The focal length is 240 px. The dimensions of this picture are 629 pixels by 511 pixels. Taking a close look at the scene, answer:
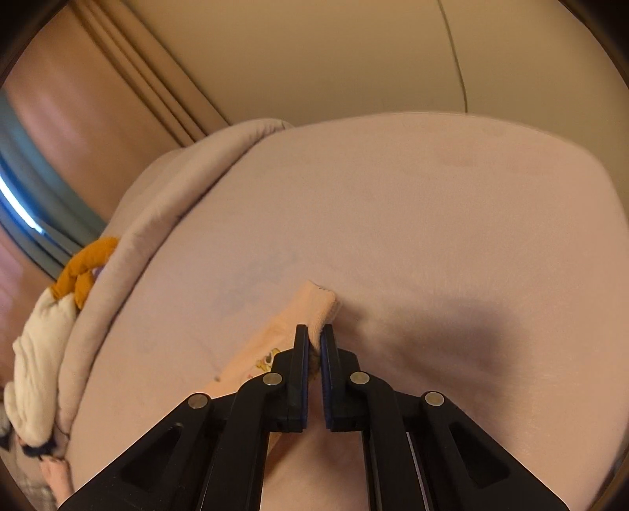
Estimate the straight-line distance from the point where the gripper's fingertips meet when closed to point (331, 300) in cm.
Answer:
2.2

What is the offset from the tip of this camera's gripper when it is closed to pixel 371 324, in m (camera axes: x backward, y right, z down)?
(-0.022, 0.036, -0.001)

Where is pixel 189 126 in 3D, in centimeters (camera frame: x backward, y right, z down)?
(-105.0, -69.6, -80.2)

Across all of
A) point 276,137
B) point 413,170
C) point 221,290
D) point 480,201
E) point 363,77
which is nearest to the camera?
point 480,201

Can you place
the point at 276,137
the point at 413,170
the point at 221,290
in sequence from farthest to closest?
the point at 276,137
the point at 221,290
the point at 413,170

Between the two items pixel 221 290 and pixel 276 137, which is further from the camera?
pixel 276 137

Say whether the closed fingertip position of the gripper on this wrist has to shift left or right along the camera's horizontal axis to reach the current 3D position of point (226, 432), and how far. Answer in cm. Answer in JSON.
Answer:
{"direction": "left", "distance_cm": 2.5}

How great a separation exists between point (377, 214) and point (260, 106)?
1.169m

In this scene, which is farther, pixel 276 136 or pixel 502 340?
pixel 276 136

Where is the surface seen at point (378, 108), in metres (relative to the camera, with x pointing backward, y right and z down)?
(-0.740, 0.243, -0.606)

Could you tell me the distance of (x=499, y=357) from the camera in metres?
0.101

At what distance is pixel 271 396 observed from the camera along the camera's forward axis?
7.2 cm

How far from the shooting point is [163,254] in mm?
425

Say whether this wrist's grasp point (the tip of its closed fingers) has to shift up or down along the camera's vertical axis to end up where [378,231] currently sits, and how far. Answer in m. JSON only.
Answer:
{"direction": "up", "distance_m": 0.068}

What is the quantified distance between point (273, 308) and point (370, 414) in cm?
14.7

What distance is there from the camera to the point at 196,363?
207 mm

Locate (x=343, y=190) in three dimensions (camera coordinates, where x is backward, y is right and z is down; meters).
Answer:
(-0.241, 0.030, -0.083)

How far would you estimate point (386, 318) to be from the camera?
0.148 m

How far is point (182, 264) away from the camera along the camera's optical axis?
34.4 centimetres

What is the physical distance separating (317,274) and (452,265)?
0.344 feet

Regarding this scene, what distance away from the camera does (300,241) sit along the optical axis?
228 mm

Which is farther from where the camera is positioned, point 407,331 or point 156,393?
point 156,393

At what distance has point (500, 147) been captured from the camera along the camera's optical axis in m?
0.175

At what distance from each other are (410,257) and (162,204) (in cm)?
52.8

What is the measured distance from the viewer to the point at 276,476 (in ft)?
0.384

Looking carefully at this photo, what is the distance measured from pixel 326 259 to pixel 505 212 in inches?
6.12

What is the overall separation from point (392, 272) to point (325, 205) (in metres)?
0.112
